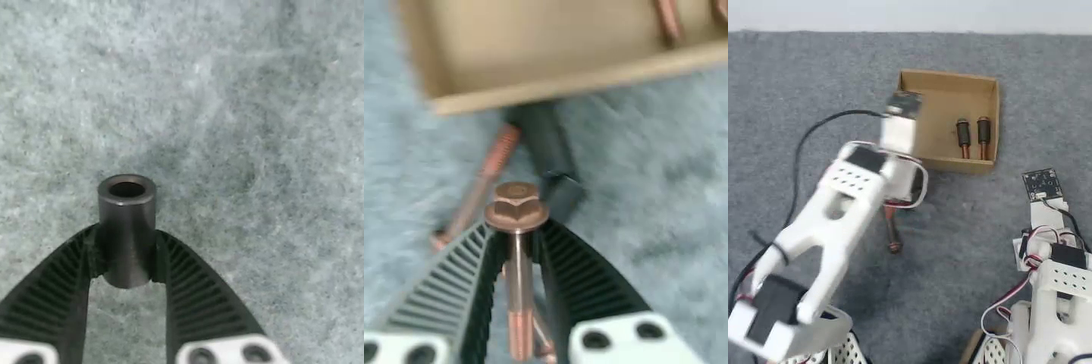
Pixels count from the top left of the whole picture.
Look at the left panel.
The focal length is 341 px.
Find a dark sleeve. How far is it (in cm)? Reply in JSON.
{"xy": [126, 219], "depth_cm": 10.6}
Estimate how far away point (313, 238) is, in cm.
15.0
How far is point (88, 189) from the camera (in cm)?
13.6
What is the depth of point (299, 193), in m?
0.147
